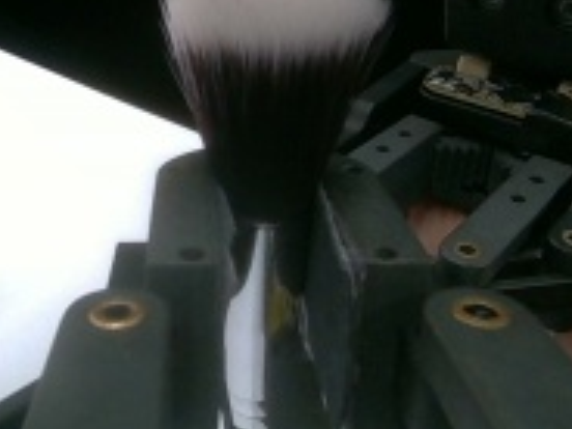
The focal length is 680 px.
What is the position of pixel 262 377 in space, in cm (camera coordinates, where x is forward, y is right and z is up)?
(9.8, -0.4, -2.3)

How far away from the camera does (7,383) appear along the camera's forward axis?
0.931 feet

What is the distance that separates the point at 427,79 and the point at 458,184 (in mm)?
30

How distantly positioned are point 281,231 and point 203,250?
0.016 meters

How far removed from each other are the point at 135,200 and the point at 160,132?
0.327 feet

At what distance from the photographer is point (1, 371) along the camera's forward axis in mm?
288

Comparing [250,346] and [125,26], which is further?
[125,26]

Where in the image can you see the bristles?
[275, 54]

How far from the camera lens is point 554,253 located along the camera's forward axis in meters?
0.138

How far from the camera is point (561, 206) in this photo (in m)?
0.157

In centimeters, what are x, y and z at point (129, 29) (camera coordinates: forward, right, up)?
(116.3, -28.2, 33.1)

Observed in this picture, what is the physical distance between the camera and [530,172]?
6.30 inches

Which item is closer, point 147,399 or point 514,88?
point 147,399

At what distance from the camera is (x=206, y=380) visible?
0.081m

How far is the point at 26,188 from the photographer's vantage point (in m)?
0.404

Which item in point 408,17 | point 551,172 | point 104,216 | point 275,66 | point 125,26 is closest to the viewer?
point 275,66

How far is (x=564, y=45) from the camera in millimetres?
171

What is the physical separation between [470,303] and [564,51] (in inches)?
4.68
